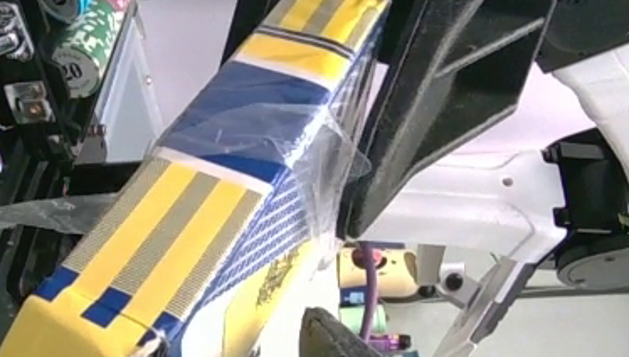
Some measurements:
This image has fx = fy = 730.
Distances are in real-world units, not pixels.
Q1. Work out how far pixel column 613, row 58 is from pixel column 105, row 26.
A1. About 0.311 m apart.

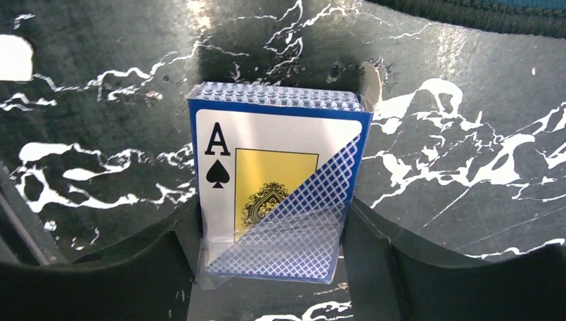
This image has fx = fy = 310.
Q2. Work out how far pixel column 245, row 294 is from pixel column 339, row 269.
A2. About 0.062 m apart.

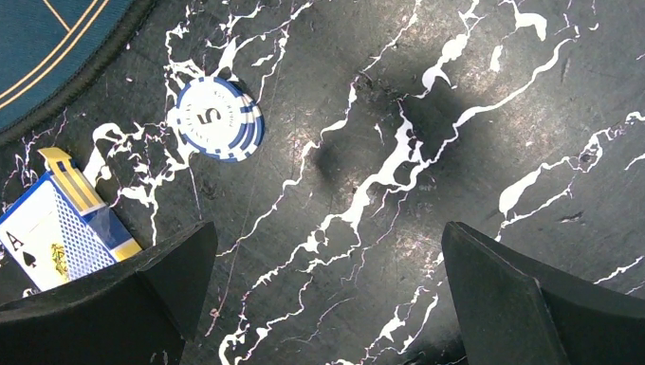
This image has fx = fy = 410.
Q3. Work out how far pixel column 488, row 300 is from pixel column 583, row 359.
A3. About 0.039 m apart.

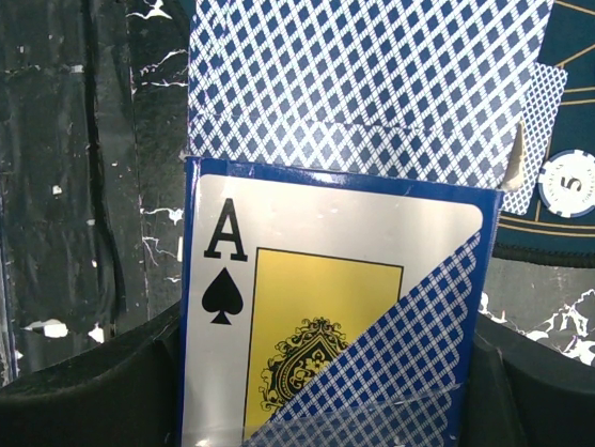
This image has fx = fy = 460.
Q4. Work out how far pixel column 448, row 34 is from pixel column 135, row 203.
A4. About 0.251 m apart.

